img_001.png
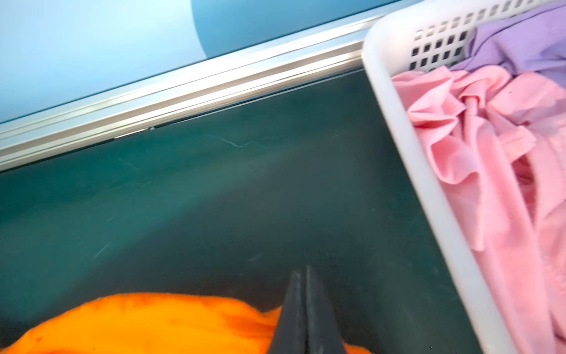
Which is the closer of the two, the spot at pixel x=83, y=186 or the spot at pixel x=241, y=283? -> The spot at pixel x=241, y=283
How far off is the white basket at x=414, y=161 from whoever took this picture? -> About 13.5cm
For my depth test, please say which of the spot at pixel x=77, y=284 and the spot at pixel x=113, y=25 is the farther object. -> The spot at pixel x=77, y=284
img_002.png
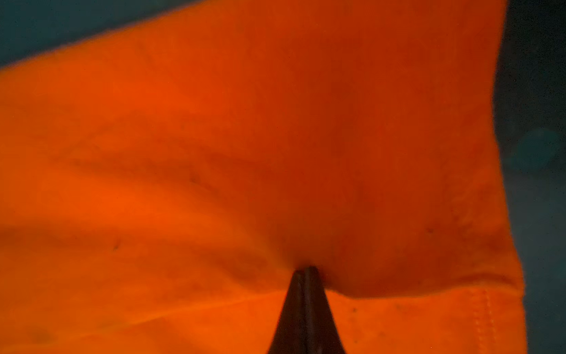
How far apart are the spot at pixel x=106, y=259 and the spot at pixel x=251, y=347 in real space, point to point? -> About 7.5cm
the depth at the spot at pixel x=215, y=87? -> About 8.5cm
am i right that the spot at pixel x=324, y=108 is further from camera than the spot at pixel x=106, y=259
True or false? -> False
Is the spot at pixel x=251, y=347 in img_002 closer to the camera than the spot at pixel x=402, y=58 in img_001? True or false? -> True
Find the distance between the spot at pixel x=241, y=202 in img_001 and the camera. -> About 26.0cm
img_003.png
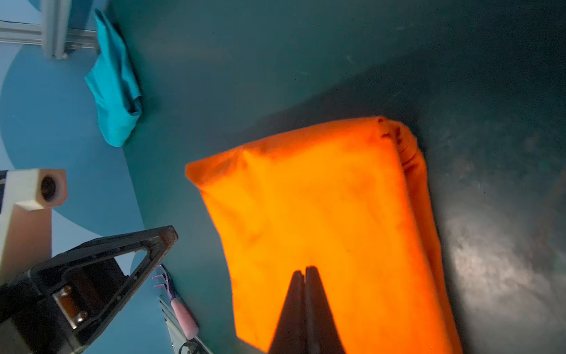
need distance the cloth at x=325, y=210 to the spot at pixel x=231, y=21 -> About 19.6cm
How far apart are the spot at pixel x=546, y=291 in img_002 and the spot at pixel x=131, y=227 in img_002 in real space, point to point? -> About 18.1cm
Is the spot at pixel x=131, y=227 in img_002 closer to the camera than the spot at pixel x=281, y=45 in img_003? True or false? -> True
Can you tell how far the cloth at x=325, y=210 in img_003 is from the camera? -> About 15.8cm
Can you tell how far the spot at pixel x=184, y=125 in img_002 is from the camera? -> About 8.9cm
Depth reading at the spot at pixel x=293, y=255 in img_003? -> About 19.6cm
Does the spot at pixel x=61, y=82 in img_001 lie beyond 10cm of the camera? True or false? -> True
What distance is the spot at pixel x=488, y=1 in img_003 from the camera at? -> About 9.6cm
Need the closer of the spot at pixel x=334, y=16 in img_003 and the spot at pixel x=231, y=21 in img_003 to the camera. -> The spot at pixel x=334, y=16 in img_003
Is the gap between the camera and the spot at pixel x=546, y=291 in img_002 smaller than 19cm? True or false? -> True
